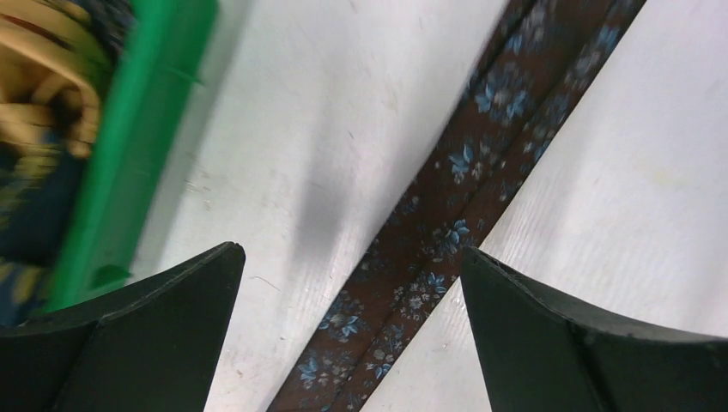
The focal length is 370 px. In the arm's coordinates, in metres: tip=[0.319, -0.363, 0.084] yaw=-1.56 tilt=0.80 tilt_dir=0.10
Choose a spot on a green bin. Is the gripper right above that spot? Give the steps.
Green bin: at (155, 77)
Spot straight below the gripper: (365, 229)
Gap right in the image: about -0.096 m
Gap up in the image: about 0.078 m
Image right, in the arm's axes = (cos(yaw), sin(yaw)) = (cos(-1.56), sin(-1.56)) = (0.011, -1.000)
Image up, in the arm's axes = (-sin(yaw), cos(yaw)) = (1.000, 0.011)
Move = gap right * image right + gap up * image up = -0.096 * (0.011, -1.000) + 0.078 * (1.000, 0.011) = (0.077, 0.097) m
Target = tip + move = (0.319, -0.363) + (0.077, 0.097) = (0.396, -0.266) m
Distance to move = sqrt(0.077^2 + 0.097^2) = 0.124 m
Lined up (within 0.02 m)? 0.124 >= 0.02, so no
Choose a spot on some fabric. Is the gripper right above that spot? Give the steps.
Fabric: at (555, 39)
Spot straight below the gripper: (365, 229)
Gap right in the image: about 0.100 m
Gap up in the image: about 0.103 m
Image right, in the arm's axes = (cos(yaw), sin(yaw)) = (cos(-1.56), sin(-1.56)) = (0.011, -1.000)
Image up, in the arm's axes = (-sin(yaw), cos(yaw)) = (1.000, 0.011)
Move = gap right * image right + gap up * image up = 0.100 * (0.011, -1.000) + 0.103 * (1.000, 0.011) = (0.104, -0.099) m
Target = tip + move = (0.319, -0.363) + (0.104, -0.099) = (0.423, -0.462) m
Distance to move = sqrt(0.104^2 + (-0.099)^2) = 0.144 m
Lined up (within 0.02 m)? 0.144 >= 0.02, so no
